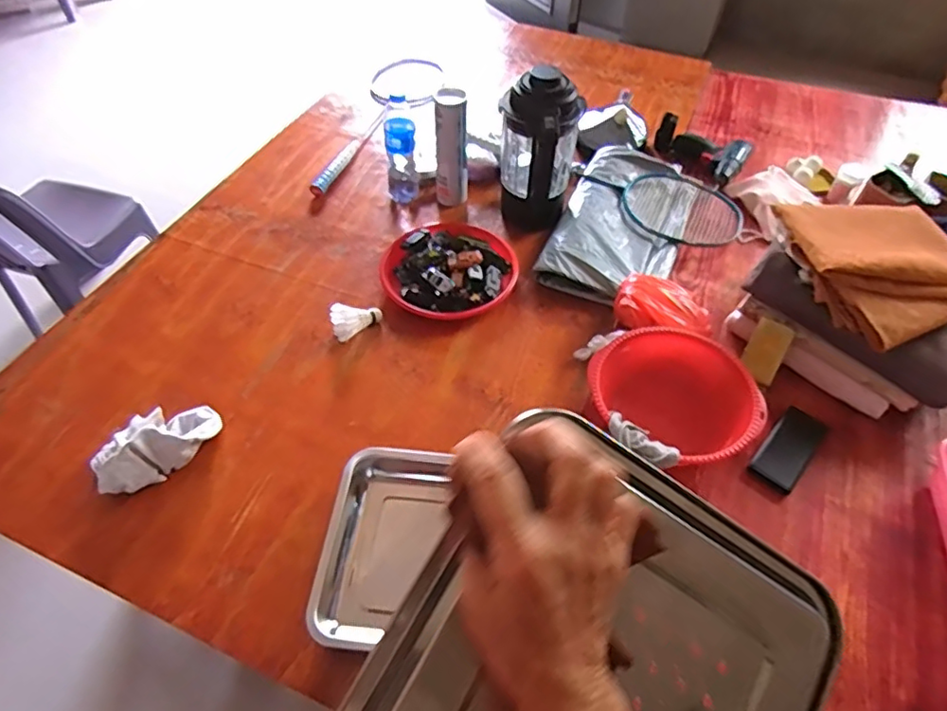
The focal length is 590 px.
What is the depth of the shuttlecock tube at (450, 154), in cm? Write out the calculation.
Edges: (449, 87), (450, 207)
Real span across the view ≈ 24.2 cm
Apparent span = √((450 − 449)² + (207 − 87)²) = 120 px
Depth = focal length × real span / apparent span = 590 × 24.2 / 120 = 119.0 cm
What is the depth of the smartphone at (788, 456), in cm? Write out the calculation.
Edges: (809, 414), (765, 481)
Real span across the view ≈ 12.0 cm
Apparent span = √((809 − 765)² + (481 − 414)²) = 80 px
Depth = focal length × real span / apparent span = 590 × 12.0 / 80 = 88.5 cm
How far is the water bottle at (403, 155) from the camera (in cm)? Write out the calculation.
Edges: (398, 117), (404, 205)
Real span across the view ≈ 18.5 cm
Apparent span = √((404 − 398)² + (205 − 117)²) = 88 px
Depth = focal length × real span / apparent span = 590 × 18.5 / 88 = 124.0 cm
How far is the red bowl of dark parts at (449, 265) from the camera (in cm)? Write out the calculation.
Edges: (380, 271), (518, 271)
Real span across the view ≈ 25.9 cm
Apparent span = 518 − 380 = 138 px
Depth = focal length × real span / apparent span = 590 × 25.9 / 138 = 110.7 cm
